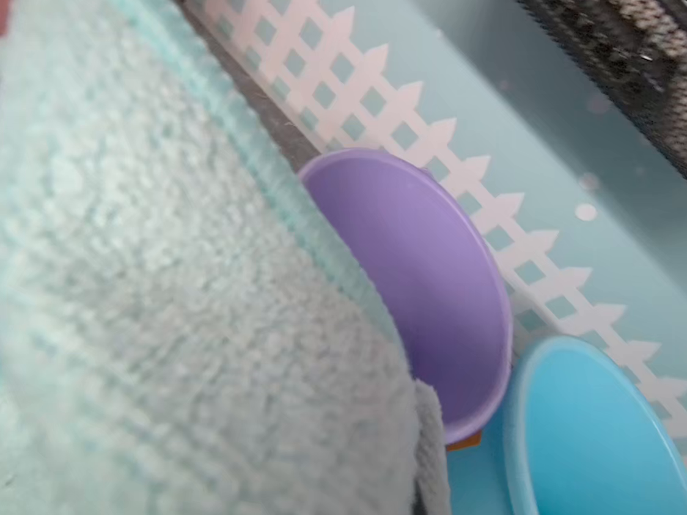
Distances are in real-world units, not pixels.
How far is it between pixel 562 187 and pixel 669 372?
0.279 metres

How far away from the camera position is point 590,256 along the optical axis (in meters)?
0.527

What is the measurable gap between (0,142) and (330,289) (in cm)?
4.4

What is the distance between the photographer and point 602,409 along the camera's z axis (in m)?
0.416

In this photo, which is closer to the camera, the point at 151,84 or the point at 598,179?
the point at 151,84

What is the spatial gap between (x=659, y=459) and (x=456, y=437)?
0.854 ft

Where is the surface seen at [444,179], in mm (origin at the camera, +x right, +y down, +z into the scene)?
(147, -107, 581)

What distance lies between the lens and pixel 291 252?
2.26 inches

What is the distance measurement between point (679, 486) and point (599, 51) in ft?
1.195

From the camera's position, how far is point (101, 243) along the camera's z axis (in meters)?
0.049

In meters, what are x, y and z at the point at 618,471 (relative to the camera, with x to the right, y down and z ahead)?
(0.269, 0.193, 0.417)

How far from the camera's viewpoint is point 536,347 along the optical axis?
1.150ft

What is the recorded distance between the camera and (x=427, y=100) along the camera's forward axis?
532 millimetres

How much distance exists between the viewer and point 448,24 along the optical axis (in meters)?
0.470

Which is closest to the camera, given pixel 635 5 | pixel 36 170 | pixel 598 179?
pixel 36 170

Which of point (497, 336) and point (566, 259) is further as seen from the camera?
point (566, 259)

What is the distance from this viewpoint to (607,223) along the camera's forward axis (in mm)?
495

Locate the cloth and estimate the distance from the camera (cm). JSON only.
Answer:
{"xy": [165, 300], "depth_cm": 5.0}
